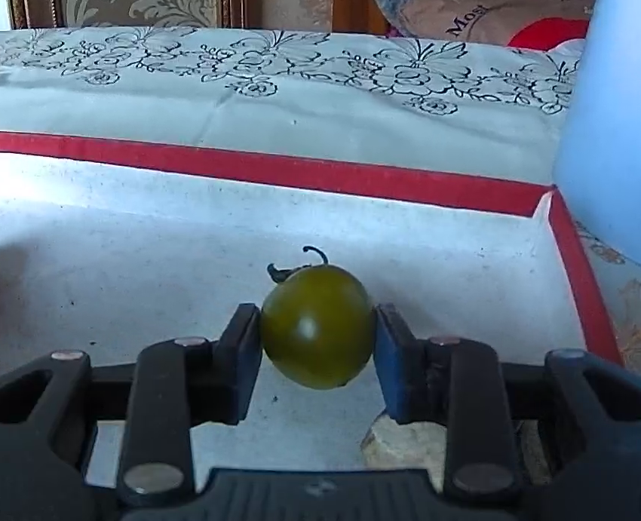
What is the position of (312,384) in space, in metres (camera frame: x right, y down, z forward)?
(-0.002, 0.032, 0.140)

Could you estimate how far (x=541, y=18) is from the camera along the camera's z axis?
0.859 m

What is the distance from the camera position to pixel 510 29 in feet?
2.690

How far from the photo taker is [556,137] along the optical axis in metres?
0.324

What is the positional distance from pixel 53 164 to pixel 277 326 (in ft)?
0.525

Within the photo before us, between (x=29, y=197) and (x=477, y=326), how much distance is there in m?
0.209

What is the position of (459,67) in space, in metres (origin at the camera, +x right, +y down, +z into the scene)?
(0.112, -0.151, 0.419)

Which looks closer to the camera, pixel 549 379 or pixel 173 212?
pixel 549 379

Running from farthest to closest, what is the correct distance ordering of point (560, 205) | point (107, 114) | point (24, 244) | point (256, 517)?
1. point (107, 114)
2. point (24, 244)
3. point (560, 205)
4. point (256, 517)

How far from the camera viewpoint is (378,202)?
0.731 ft

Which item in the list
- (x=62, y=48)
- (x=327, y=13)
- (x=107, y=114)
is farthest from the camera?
(x=327, y=13)

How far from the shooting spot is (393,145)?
31.0 cm

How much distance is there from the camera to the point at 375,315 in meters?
0.142

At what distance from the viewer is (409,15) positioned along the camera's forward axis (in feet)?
2.922

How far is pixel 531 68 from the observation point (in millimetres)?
422

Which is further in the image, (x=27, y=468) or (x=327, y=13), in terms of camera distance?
(x=327, y=13)

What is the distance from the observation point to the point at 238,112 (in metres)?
0.337

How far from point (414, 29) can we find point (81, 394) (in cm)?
92.4

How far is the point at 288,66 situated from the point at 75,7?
21.98 inches

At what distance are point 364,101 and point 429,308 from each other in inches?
7.50

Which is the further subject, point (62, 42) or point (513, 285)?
point (62, 42)

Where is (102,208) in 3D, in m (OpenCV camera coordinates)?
(-0.100, -0.022, 0.243)

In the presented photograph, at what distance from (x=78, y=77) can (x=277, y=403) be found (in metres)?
0.322
